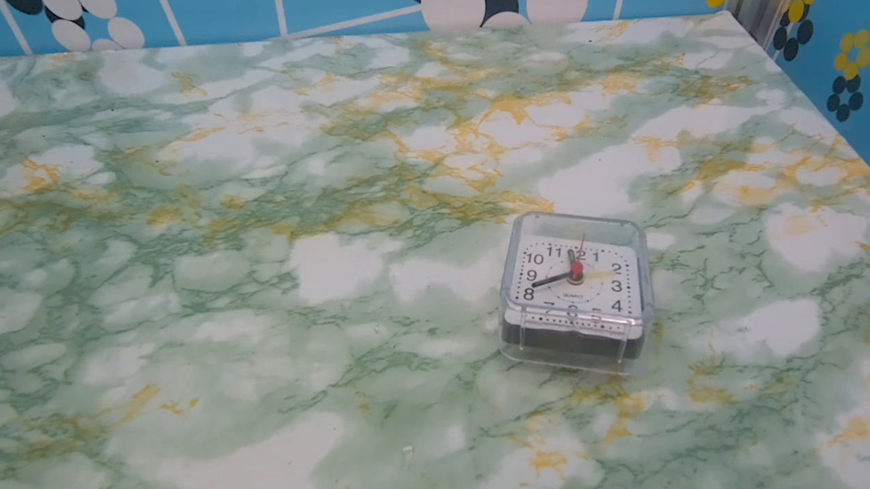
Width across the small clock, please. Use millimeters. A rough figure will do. 59 millimeters.
